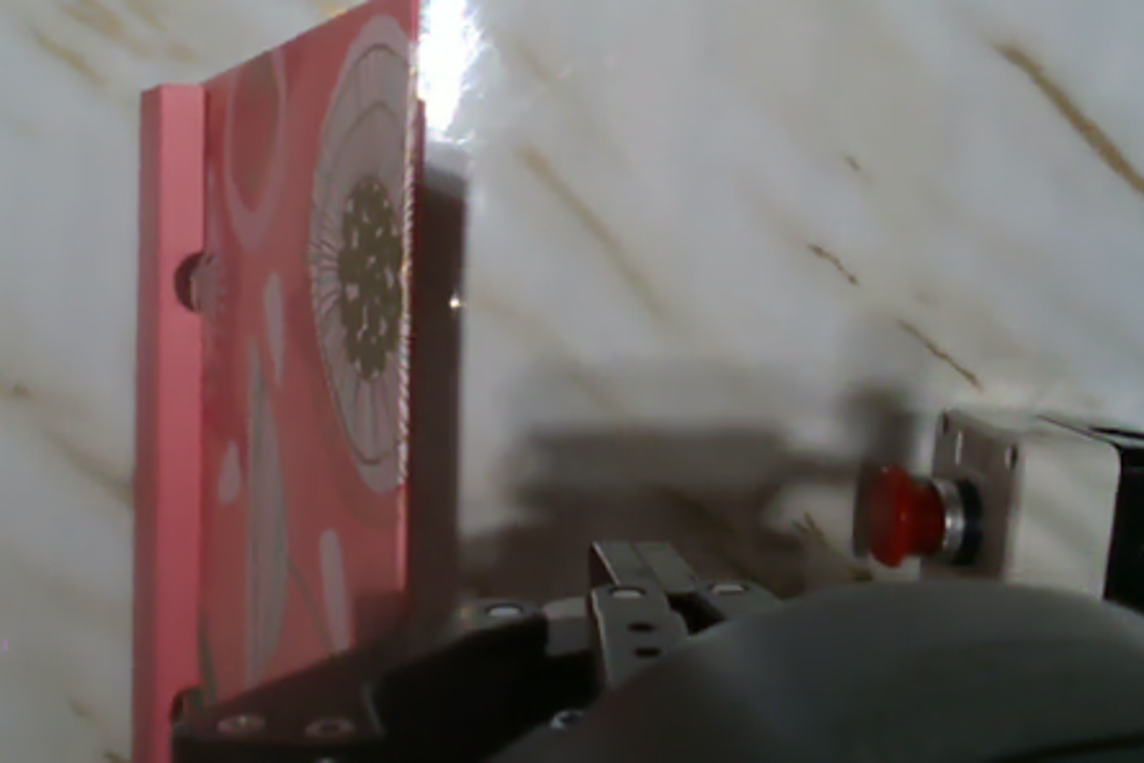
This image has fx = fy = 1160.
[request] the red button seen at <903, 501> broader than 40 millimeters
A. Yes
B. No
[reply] B
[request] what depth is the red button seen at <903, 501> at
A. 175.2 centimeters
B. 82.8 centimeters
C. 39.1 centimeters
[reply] C
